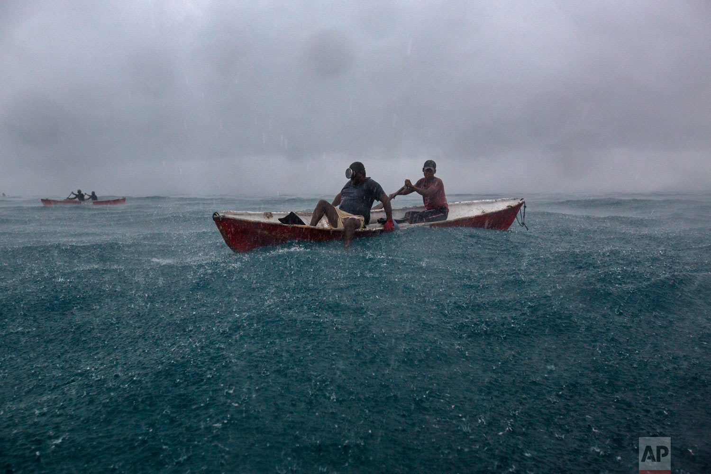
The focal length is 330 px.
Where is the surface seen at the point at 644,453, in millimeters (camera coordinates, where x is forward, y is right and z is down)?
(2205, 1958, 1467)

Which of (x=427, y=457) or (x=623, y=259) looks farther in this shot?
(x=623, y=259)

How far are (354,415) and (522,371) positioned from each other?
1673 mm

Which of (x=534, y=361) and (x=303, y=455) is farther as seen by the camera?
(x=534, y=361)

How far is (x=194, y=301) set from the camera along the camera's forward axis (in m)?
4.73

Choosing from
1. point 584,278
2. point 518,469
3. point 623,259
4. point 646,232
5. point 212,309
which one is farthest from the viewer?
point 646,232

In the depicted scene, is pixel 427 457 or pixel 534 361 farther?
pixel 534 361

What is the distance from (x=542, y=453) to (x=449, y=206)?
440 inches

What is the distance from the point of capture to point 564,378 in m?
2.92

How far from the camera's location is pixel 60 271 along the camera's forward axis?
638 centimetres

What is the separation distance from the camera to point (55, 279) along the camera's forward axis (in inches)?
229

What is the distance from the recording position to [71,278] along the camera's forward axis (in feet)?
19.4

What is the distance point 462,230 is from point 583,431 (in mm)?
7408

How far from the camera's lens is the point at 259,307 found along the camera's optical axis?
4395mm

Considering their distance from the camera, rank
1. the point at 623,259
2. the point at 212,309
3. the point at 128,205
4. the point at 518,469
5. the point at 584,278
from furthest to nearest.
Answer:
the point at 128,205, the point at 623,259, the point at 584,278, the point at 212,309, the point at 518,469

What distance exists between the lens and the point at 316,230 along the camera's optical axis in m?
7.42

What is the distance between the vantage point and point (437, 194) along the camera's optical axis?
32.1 ft

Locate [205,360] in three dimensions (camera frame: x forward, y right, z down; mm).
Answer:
(3094, -1429, 1177)

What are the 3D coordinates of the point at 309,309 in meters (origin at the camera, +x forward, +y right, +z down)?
(4.30, -0.60, 0.95)

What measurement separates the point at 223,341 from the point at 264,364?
2.39ft

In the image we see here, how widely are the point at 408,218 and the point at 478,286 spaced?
4.94m

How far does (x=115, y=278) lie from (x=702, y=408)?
795 cm

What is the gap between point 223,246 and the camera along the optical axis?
9.22 metres
